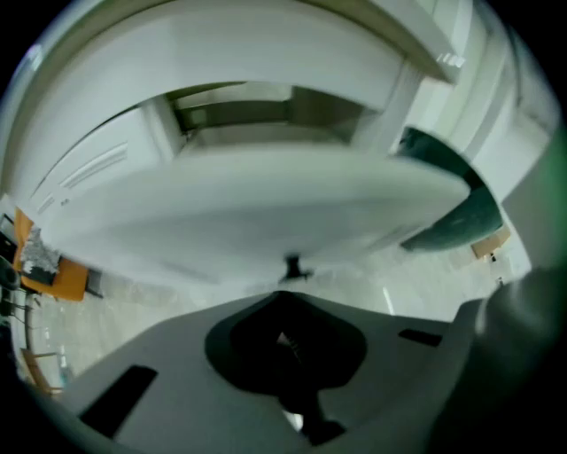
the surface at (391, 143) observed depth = 16 cm
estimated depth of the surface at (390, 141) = 16 cm
